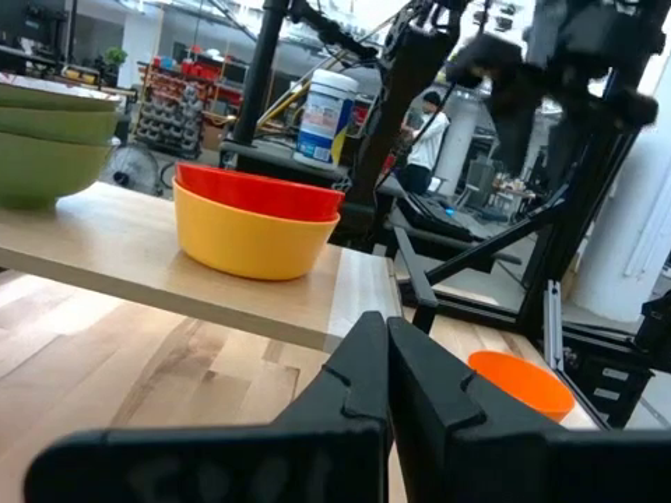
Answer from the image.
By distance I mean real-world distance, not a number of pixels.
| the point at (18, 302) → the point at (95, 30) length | 420.1 centimetres |
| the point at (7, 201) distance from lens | 31.2 centimetres |
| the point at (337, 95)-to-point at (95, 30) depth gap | 267.1 centimetres |
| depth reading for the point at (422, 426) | 7.2 centimetres |
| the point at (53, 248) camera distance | 26.8 centimetres |
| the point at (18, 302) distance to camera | 44.8 centimetres |
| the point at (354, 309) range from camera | 28.0 centimetres |
